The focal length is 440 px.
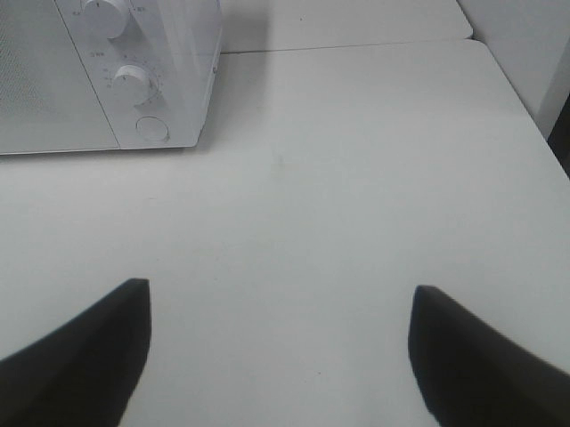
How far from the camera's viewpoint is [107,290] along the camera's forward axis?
0.418 m

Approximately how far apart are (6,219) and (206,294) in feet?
0.844

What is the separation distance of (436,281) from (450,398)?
1.019ft

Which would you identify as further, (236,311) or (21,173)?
(21,173)

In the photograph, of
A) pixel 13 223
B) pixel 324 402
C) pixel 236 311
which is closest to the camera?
pixel 324 402

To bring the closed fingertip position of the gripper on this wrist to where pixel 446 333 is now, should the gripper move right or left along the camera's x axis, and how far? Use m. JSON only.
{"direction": "right", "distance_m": 0.038}

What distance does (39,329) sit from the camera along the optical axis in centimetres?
39.6

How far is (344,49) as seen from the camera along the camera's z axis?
0.684m

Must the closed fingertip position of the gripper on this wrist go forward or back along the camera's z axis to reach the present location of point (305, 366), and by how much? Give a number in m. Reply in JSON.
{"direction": "forward", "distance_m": 0.233}

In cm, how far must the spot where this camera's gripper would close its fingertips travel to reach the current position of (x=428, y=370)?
3.9

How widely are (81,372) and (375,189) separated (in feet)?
1.407

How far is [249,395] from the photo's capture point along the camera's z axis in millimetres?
341

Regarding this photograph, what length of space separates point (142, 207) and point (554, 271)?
1.332 ft

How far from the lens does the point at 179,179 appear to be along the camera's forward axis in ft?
1.693

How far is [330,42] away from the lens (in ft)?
2.303

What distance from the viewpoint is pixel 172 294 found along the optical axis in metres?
0.410

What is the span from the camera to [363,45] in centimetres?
68.5

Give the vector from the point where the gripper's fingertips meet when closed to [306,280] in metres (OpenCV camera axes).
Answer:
(0.020, 0.046, 0.287)

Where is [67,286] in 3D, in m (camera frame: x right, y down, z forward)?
(-0.206, 0.085, 0.426)

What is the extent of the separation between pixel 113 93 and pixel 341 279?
0.309 meters

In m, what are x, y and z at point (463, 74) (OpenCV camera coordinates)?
(0.244, -0.167, 0.613)

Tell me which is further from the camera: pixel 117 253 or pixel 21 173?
pixel 21 173

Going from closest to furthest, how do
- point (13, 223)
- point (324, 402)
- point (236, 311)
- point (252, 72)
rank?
point (324, 402) < point (236, 311) < point (13, 223) < point (252, 72)

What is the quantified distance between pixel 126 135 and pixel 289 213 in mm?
216

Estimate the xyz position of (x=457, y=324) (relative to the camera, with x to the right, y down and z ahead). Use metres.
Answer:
(0.039, 0.029, 0.101)

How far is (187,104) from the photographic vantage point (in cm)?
49.2

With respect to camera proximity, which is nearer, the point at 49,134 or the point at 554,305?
the point at 554,305
